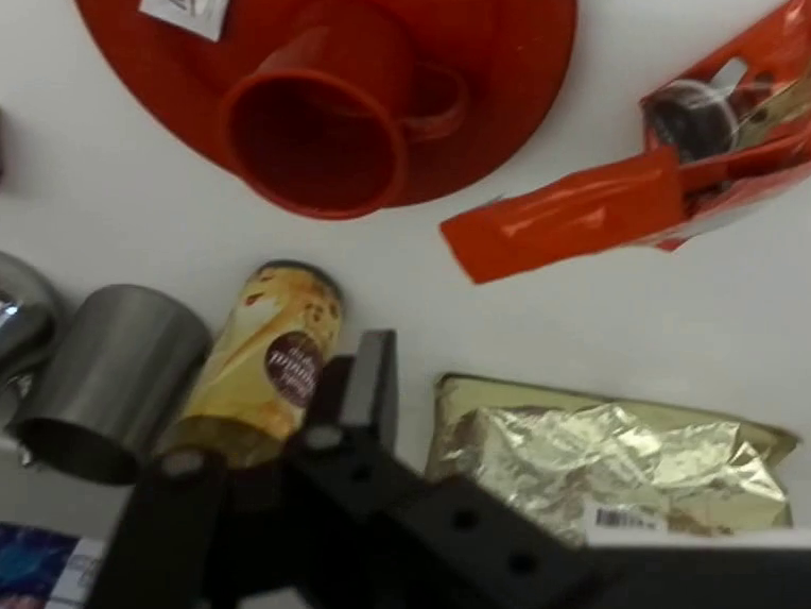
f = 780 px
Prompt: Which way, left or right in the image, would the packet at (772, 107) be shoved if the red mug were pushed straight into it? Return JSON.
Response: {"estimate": "right"}

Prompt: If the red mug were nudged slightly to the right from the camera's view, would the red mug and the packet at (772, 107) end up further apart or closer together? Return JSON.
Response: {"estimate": "closer together"}

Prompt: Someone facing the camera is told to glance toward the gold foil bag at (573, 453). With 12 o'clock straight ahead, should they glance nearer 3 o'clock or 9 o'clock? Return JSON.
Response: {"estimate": "9 o'clock"}

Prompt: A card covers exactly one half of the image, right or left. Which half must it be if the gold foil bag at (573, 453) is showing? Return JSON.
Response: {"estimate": "left"}

